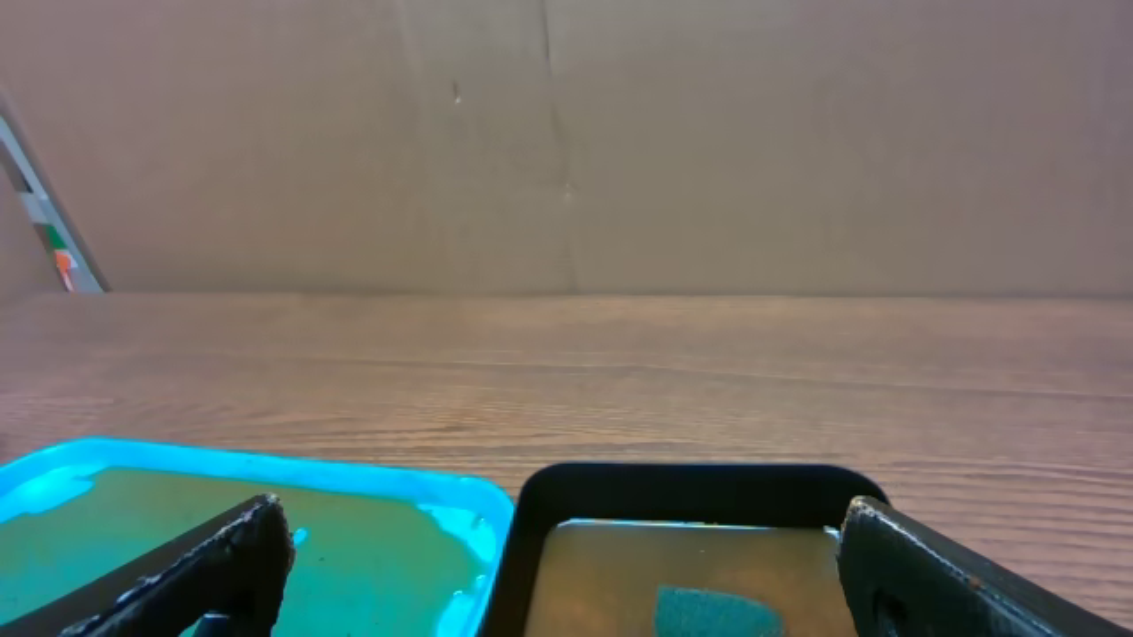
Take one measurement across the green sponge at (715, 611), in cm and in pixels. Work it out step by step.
True span ≈ 5.0 cm
Endpoints: (655, 611), (774, 611)
Span in pixels = 774 − 655 = 119 px
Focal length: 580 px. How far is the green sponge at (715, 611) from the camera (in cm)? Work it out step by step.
Depth = focal length × true span / span in pixels = 580 × 5.0 / 119 = 24.4 cm
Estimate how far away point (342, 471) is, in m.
0.392
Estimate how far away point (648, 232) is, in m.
0.605
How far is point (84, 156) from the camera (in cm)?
75.8
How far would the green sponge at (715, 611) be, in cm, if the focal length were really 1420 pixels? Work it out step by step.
Depth = focal length × true span / span in pixels = 1420 × 5.0 / 119 = 59.7 cm
